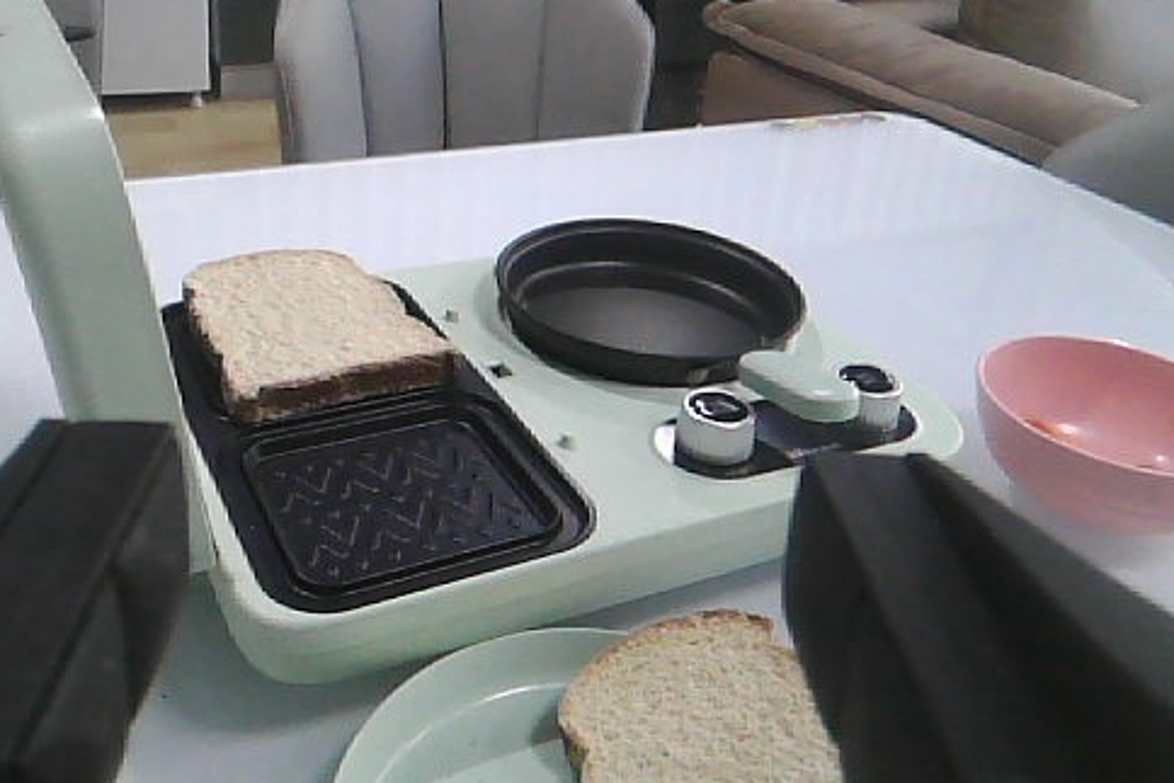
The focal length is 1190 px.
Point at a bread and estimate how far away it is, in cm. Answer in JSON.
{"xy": [301, 330], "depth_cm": 57.1}
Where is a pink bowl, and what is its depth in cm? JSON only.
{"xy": [1119, 437], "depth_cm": 63.8}
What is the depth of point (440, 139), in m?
1.54
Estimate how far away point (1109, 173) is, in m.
1.06
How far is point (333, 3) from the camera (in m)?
1.40
